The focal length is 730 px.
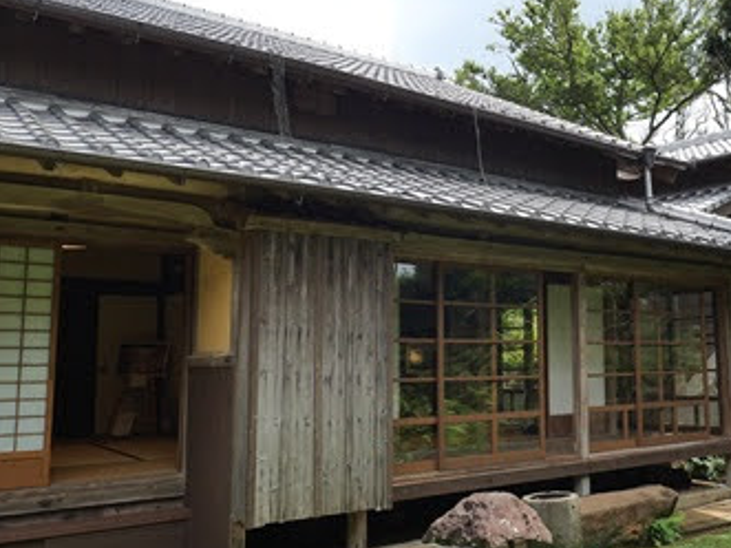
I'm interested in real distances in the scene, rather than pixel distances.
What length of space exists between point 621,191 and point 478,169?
2.82m

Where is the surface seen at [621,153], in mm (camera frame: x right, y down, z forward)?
(3538, -1666, 9730)

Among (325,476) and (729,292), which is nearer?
(325,476)

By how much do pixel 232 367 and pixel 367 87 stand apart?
3456 mm

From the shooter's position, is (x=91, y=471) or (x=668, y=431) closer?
(x=91, y=471)

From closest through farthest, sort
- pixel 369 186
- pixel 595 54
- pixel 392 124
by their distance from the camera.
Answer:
1. pixel 369 186
2. pixel 392 124
3. pixel 595 54

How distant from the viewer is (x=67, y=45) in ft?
21.9

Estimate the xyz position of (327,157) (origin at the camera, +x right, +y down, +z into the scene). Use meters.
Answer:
(-0.31, -1.05, 6.78)

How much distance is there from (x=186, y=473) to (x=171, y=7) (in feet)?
22.3

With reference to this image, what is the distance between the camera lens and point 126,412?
9.72m

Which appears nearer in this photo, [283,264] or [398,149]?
[283,264]

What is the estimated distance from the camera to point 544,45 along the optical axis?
2228cm

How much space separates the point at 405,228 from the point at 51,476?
3504 millimetres

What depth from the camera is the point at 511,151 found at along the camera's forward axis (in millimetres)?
9148

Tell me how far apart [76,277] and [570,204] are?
6.42 meters

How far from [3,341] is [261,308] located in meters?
2.06

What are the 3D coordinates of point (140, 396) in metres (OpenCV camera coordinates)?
(-2.81, 1.56, 9.94)

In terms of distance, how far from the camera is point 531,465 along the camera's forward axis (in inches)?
281

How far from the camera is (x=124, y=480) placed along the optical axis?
615 centimetres

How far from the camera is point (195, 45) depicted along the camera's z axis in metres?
6.84

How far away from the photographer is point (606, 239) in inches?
289

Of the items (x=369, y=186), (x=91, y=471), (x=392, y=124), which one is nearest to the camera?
(x=369, y=186)

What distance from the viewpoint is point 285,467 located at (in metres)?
5.63
